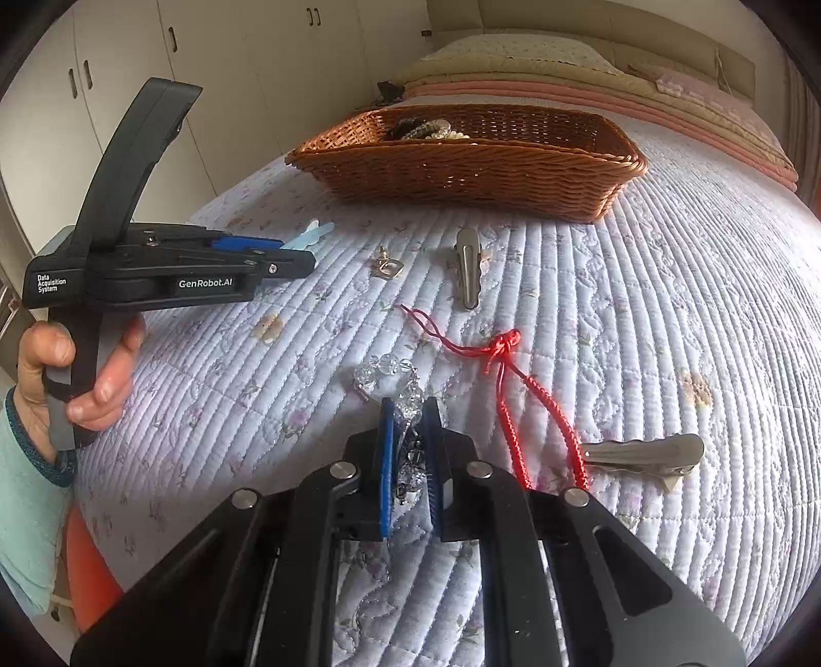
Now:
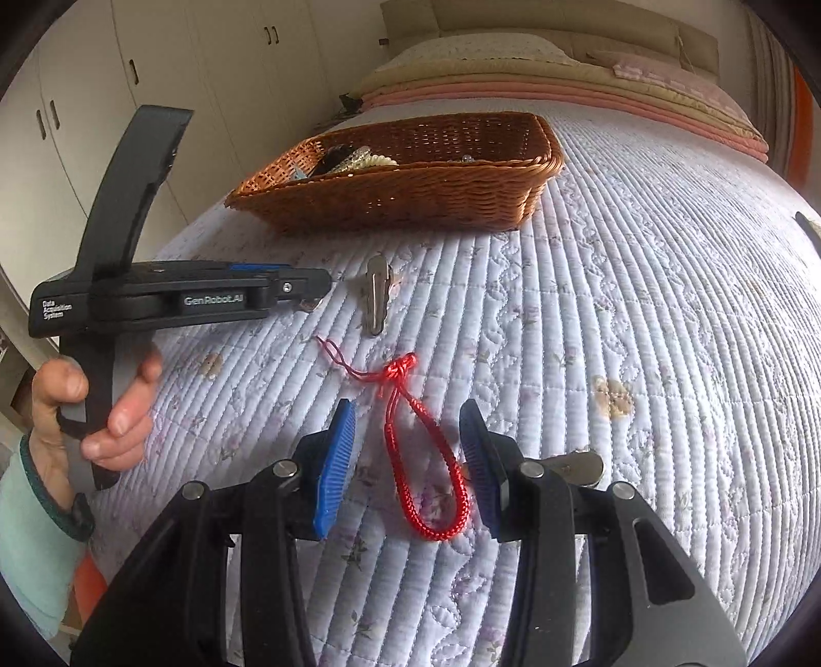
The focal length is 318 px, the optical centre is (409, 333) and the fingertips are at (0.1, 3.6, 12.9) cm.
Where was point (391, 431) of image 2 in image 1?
[505, 409]
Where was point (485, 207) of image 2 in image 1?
[570, 196]
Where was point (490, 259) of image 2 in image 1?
[574, 247]
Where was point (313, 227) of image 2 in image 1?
[382, 197]
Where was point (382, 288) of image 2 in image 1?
[474, 261]
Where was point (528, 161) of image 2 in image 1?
[620, 158]
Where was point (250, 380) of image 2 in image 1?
[320, 347]
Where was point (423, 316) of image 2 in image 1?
[519, 295]
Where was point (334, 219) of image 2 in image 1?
[407, 191]
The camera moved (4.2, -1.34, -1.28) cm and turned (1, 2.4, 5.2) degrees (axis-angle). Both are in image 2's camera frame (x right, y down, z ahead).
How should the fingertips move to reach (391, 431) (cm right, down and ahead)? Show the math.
Match in image 1: (505, 409)
Lens distortion: small
Without the rotation = (505, 409) rotated by (-1, -2.4, -5.2) degrees = (498, 406)
Shift in x = 498 - 391 = 107 px
Pixels from centre = 498 - 409 = 89 px
Depth = (focal length * move right - pixels from centre * move ahead) / shift = (318 * 4.2 - 89 * (-1.28)) / 107 = (1335.6 - (-113.92)) / 107 = 1449.52 / 107 = 13.5 cm
Right of the camera = (x - centre x) * depth / focal length = (391 - 409) * 13.5 / 318 = -0.8 cm
Down from the camera = (y - centre y) * depth / focal length = (431 - 333) * 13.5 / 318 = 4.2 cm
Offset = (right, down, depth) - fingertips = (-0.8, 4.2, 13.5) - (0.1, 3.6, 12.9) = (-0.9, 0.6, 0.6) cm
If I closed now, would that point be between the fingertips? yes
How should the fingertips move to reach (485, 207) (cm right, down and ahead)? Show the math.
Match in image 1: (570, 196)
Lens distortion: too large to triangulate
Depth: about 19.8 cm
Right of the camera: about 5.1 cm
Down from the camera: about -8.5 cm
Offset = (right, down, depth) - fingertips = (5.1, -8.5, 19.8) - (0.1, 3.6, 12.9) = (5.0, -12.1, 6.9) cm
If I closed now, would that point be between the fingertips? no
